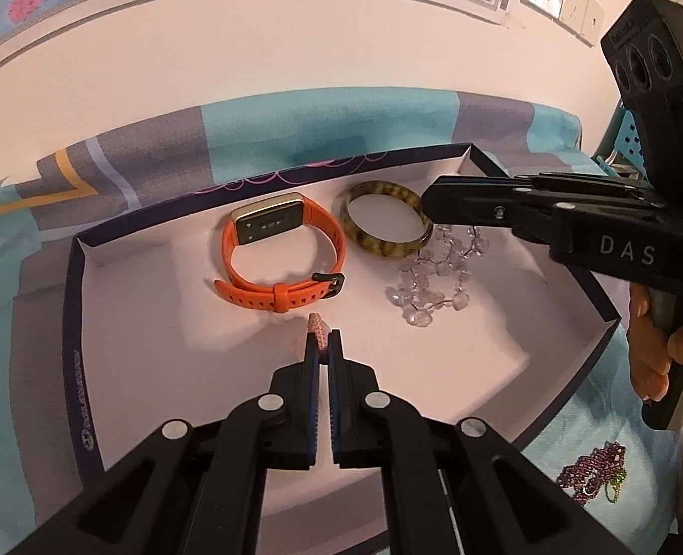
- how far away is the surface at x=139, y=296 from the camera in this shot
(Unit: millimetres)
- ~143 mm
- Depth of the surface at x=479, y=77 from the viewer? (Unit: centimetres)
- ~27.6 cm
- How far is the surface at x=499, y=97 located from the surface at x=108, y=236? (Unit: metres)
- ~0.425 m
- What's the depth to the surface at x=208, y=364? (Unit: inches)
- ~5.2 in
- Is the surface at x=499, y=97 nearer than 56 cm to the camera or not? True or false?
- True
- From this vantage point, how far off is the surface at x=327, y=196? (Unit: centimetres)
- ~19.5 cm
